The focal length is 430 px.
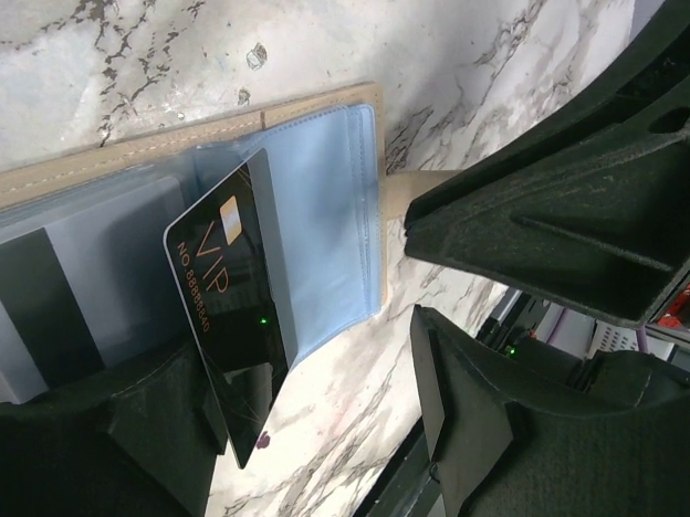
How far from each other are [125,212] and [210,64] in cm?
4.7

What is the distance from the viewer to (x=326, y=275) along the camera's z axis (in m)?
0.175

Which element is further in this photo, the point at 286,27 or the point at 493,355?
the point at 286,27

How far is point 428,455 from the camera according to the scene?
35.8cm

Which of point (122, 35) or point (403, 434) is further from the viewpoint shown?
point (403, 434)

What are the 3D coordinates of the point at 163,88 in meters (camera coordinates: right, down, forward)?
(-0.048, -0.044, 0.113)

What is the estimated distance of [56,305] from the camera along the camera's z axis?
0.331 ft

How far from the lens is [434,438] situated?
0.121m

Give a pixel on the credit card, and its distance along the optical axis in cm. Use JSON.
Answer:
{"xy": [238, 278], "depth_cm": 12.4}

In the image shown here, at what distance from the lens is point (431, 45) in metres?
0.188

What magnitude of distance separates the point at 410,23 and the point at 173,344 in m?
0.151

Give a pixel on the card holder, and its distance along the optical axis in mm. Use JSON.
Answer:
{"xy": [321, 212], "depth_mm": 162}

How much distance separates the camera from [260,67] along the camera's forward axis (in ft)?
0.431

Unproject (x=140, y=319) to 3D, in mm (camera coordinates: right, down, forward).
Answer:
(-57, 17, 120)

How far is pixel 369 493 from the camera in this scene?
1.006 ft

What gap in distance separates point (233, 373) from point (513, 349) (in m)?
0.316

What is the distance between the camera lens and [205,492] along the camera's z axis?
113mm

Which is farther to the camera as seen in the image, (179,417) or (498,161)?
(498,161)

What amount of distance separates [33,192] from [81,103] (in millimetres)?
24
